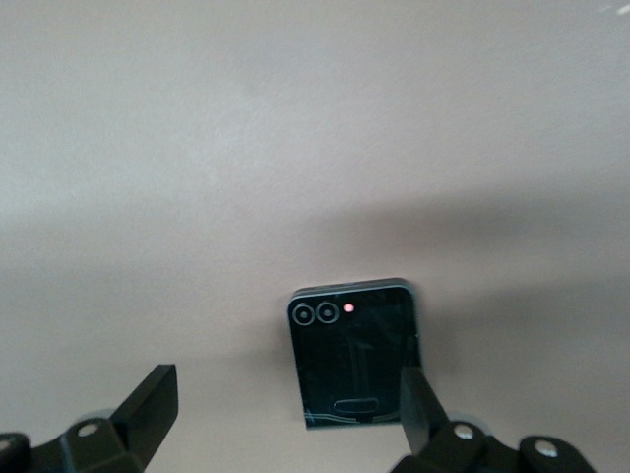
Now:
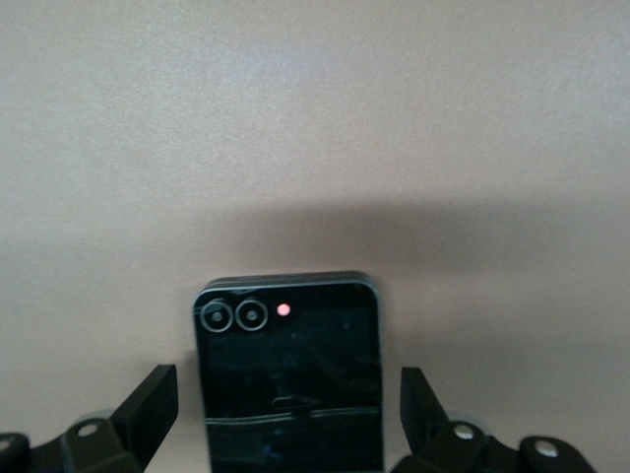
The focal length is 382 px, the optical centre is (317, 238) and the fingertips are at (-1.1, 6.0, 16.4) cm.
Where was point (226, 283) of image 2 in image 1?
[308, 291]
